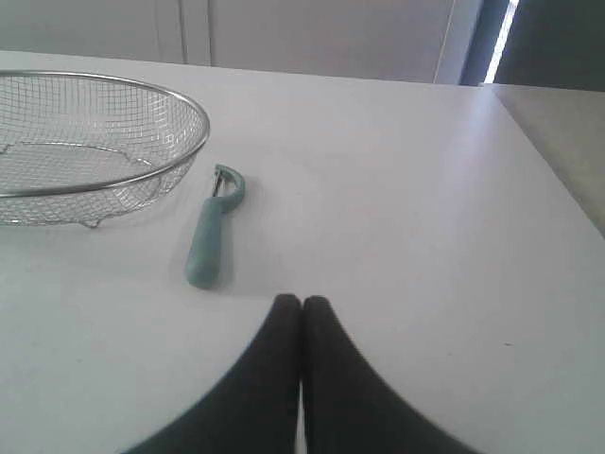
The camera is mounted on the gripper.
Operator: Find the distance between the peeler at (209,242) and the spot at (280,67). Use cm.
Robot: Around 59.0 cm, point to point.
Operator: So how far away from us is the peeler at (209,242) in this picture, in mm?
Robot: About 352 mm.
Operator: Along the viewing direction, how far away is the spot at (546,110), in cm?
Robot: It's about 64.9 cm away.
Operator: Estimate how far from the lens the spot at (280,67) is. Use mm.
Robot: 868 mm or so.
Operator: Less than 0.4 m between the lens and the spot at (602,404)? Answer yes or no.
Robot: Yes.
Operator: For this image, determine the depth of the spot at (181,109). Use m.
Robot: Looks like 0.451 m.
